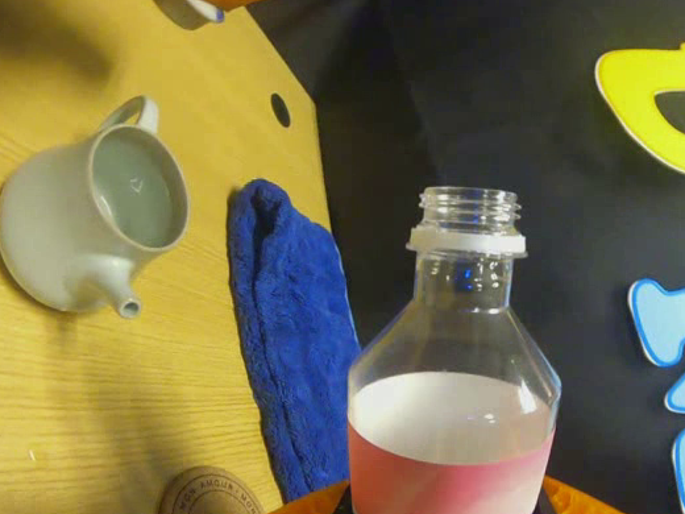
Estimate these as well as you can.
Could you check if the open teapot at pixel 91,212 is closer to the camera than 200 mm? True or false?
Answer:
true
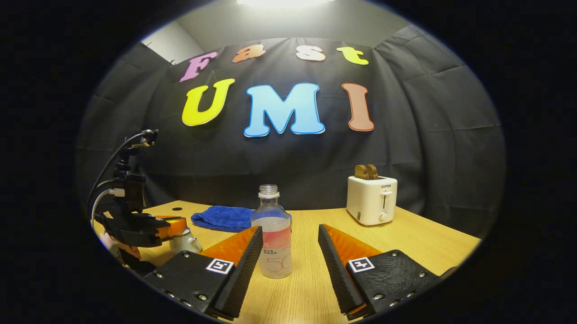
Could you check if the teapot at pixel 185,242 is closer to the camera than 400 mm? True or false?
Answer:
true
